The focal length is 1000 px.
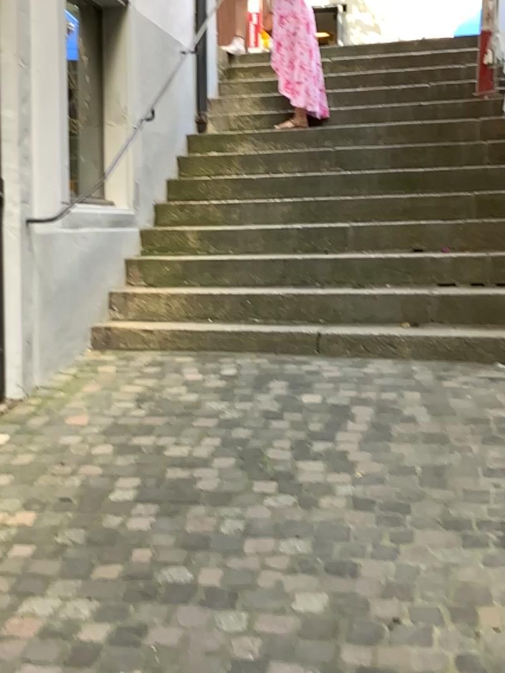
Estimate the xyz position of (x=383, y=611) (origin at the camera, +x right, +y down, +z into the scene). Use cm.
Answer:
(33, 69, 263)

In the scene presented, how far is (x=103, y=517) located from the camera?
10.6ft

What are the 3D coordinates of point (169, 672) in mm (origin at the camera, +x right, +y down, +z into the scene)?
(-198, 779, 2405)

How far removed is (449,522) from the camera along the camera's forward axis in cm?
309

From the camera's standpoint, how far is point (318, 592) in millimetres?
2732

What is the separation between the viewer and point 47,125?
15.4 feet

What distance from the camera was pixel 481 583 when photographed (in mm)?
2740

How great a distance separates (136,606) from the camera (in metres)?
2.69

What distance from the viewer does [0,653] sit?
2511 millimetres

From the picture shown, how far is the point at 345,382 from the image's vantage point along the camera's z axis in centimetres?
447

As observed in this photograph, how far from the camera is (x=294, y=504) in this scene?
327cm
